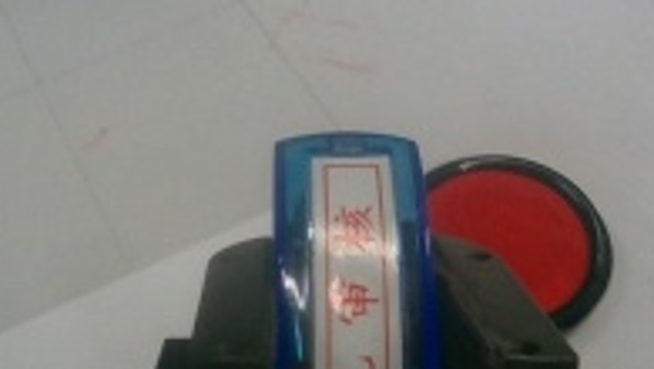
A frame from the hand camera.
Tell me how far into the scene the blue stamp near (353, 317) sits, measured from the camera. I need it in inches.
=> 3.6 inches
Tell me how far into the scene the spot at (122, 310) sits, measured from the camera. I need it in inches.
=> 9.3 inches
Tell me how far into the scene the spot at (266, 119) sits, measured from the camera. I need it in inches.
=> 11.1 inches
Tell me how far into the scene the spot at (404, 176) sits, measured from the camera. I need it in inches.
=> 4.0 inches
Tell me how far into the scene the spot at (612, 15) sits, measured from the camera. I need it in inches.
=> 12.2 inches
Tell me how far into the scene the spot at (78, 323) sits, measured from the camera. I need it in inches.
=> 9.1 inches
